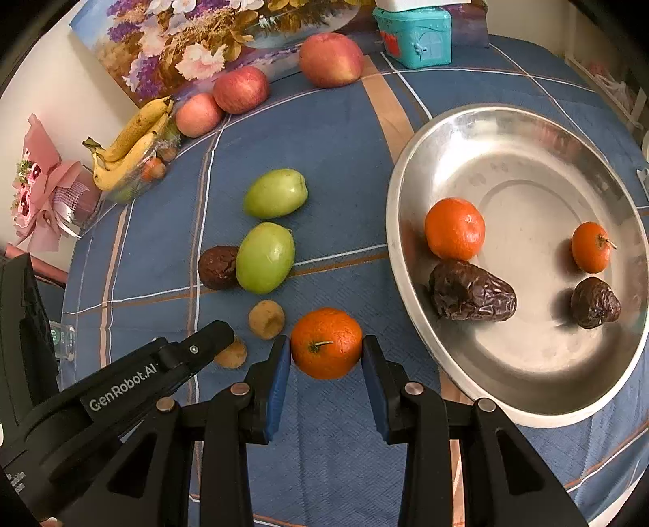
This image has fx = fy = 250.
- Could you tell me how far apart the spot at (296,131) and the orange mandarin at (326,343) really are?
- 0.21m
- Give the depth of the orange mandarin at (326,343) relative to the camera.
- 0.11m
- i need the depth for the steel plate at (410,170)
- 0.14m
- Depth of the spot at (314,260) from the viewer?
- 0.18m
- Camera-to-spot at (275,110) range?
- 0.25m
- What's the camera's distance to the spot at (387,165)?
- 0.17m
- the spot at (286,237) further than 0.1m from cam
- yes
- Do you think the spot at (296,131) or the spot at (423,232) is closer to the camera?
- the spot at (423,232)
